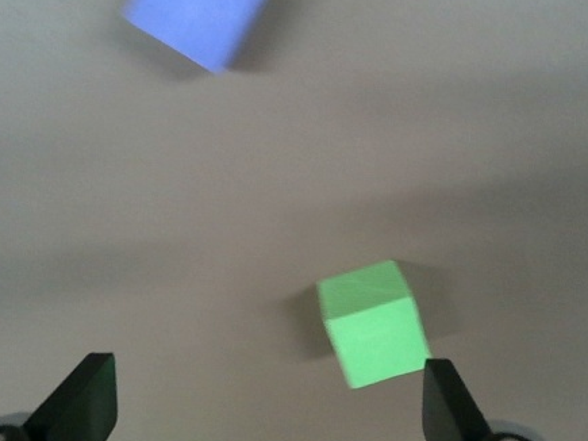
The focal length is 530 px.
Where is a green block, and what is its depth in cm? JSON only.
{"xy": [369, 309], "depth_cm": 35.4}
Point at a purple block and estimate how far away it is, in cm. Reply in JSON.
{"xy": [192, 0], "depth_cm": 29.2}
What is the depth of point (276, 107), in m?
0.370
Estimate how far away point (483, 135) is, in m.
0.385
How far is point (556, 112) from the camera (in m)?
0.384
